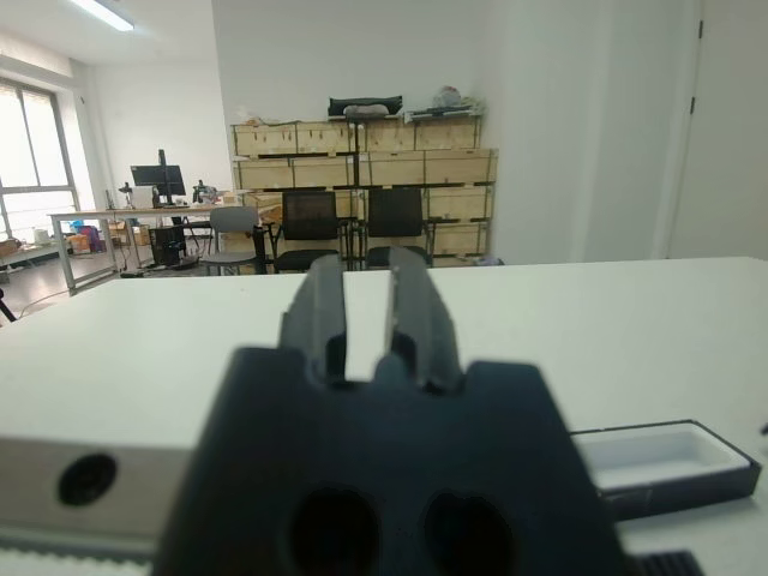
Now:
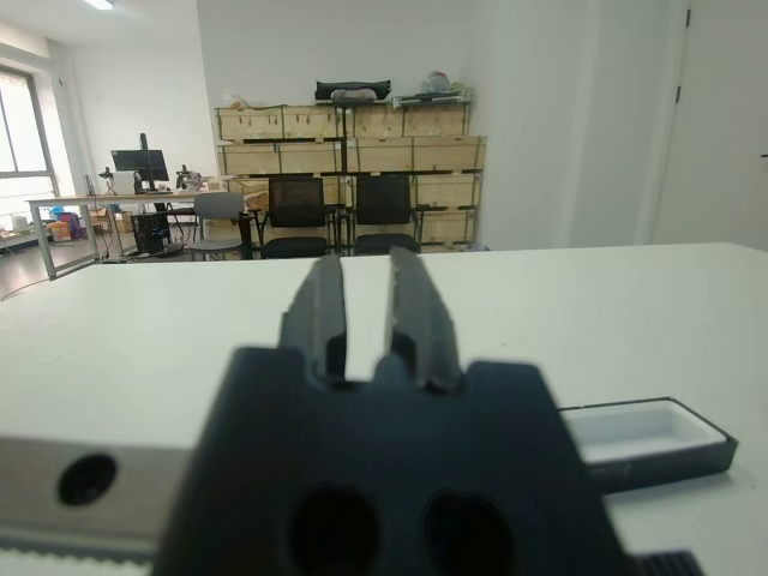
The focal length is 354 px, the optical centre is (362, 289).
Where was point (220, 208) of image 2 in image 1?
[235, 221]
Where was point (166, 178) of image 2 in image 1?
[183, 192]
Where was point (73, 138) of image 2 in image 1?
[95, 154]
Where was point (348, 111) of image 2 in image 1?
[360, 126]
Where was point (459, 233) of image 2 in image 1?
[471, 245]
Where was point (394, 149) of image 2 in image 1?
[405, 162]
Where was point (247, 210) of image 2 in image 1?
[261, 224]
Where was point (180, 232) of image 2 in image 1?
[196, 244]
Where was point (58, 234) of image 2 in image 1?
[78, 247]
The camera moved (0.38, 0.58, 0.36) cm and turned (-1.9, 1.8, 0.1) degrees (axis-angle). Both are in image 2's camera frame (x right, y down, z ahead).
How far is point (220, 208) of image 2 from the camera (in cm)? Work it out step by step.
Same point in image 1: (235, 221)
Lens distortion: small
Corrected for the turn = (235, 221) rotated by (1.9, -1.8, -0.1) degrees = (221, 208)
Parallax in x = 221 - 220 = 1 px, too small to triangulate
Depth: about 252.0 cm
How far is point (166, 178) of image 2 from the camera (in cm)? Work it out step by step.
Same point in image 1: (183, 192)
Lens distortion: small
Corrected for the turn = (183, 192) rotated by (1.9, -1.8, -0.1) degrees = (167, 178)
Parallax in x = 167 - 166 = 1 px, too small to triangulate
Depth: about 356.7 cm
